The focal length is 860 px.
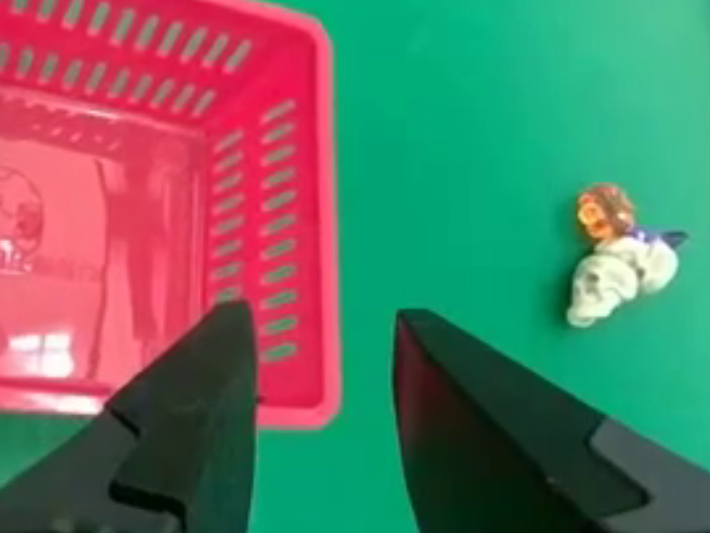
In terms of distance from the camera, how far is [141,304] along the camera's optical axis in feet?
0.817

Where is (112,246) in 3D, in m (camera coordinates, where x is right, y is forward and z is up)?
(-0.073, 0.248, 0.006)

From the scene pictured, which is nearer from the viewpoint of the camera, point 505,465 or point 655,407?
point 505,465

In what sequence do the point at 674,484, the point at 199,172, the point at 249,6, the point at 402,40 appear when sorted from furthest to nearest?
the point at 402,40
the point at 199,172
the point at 249,6
the point at 674,484

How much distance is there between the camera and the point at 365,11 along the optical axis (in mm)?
336

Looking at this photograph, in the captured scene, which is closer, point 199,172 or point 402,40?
point 199,172

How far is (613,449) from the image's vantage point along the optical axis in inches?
2.77

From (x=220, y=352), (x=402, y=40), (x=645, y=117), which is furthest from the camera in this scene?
(x=645, y=117)

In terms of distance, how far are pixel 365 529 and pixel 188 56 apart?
0.512 feet

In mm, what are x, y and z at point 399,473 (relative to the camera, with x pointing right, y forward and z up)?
(14, 289, -67)

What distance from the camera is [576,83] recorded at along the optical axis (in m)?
0.394

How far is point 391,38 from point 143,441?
0.958 ft

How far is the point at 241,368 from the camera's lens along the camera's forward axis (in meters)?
0.086

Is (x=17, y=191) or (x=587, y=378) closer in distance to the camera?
(x=17, y=191)

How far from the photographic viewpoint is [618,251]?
0.349 metres

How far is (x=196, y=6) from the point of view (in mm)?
222

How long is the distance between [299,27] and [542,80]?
175 millimetres

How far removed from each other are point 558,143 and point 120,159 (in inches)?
7.84

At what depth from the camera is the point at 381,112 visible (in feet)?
1.070

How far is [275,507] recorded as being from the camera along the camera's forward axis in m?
0.262

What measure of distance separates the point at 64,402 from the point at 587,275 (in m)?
0.226

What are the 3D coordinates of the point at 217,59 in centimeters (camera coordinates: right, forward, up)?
(-4.0, 24.4, 6.1)

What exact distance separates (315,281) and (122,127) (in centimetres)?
8.7
